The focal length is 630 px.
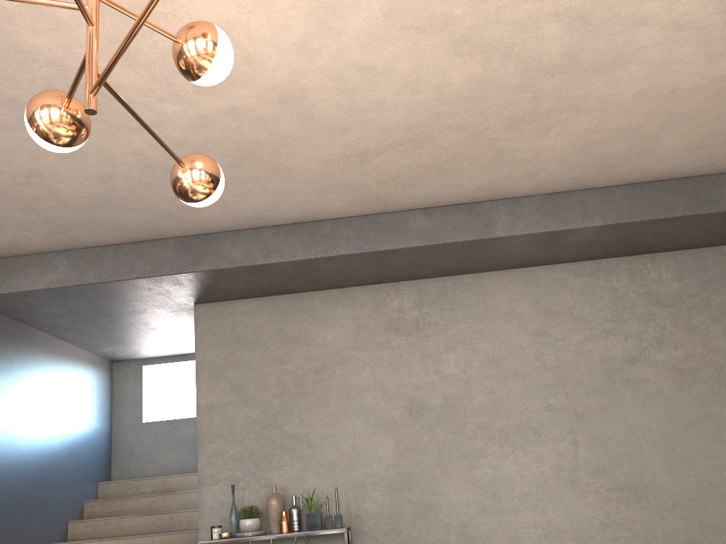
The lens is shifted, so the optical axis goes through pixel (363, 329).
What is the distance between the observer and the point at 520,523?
475cm

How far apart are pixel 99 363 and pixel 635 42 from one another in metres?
5.85

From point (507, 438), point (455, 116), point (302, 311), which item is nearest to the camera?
point (455, 116)

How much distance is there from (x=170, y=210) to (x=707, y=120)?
3.52 meters

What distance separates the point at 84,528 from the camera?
19.0 ft

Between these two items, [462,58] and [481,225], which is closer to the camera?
[462,58]

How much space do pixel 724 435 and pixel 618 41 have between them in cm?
320

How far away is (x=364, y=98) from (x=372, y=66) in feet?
0.83

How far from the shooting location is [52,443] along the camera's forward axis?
570 centimetres

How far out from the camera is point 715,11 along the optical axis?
9.60 feet

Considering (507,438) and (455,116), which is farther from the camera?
(507,438)

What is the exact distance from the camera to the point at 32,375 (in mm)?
5491

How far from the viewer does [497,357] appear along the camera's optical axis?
5082 millimetres

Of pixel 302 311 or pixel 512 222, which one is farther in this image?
pixel 302 311

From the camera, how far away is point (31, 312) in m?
5.20

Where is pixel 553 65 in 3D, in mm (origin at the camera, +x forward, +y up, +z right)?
(3199, 1349, 972)

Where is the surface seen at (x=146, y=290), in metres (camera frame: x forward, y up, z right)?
(4.95, 0.31, -1.71)

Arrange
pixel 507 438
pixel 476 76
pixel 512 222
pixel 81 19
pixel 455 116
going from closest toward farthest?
pixel 81 19 < pixel 476 76 < pixel 455 116 < pixel 512 222 < pixel 507 438

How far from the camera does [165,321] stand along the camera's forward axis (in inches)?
227

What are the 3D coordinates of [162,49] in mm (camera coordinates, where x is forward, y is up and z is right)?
(2833, 1269, -906)

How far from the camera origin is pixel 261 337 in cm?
527

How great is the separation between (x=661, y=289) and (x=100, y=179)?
14.1 feet

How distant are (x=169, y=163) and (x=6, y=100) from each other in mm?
908
